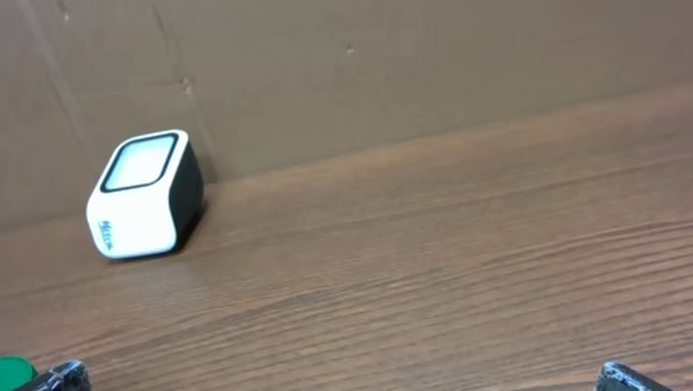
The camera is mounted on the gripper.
**does the spot at pixel x=271, y=75 sit further than 500 millimetres away from the lens**
yes

**Okay, the spot at pixel x=128, y=371 versus the spot at pixel x=239, y=138: which one's closer to the camera?**
spot at pixel x=128, y=371

**Need depth of the spot at pixel x=458, y=29 from the camera. (in millimeters)**
568

**In this picture, how far from the camera is the spot at pixel x=356, y=355 (millimeters)?**
336

**Q: distance between the spot at pixel x=128, y=371 and the spot at pixel x=324, y=308 (millimeters)?**
149

**Estimate how far from the lens the spot at pixel x=324, y=308 is. (in millimeters)**
384

